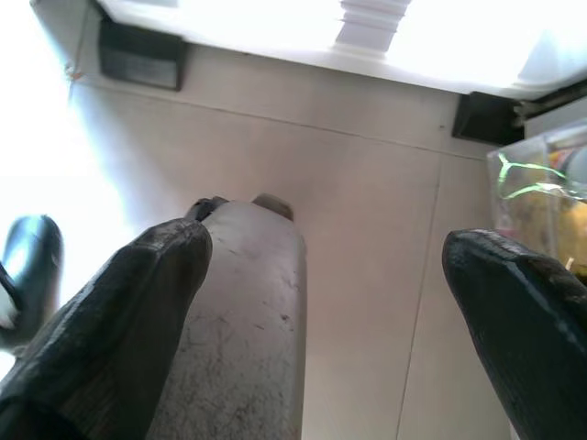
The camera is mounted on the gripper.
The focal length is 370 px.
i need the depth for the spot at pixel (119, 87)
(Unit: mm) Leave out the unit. 545
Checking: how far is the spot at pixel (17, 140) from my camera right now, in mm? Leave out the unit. 542
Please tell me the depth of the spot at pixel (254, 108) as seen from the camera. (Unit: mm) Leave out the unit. 547
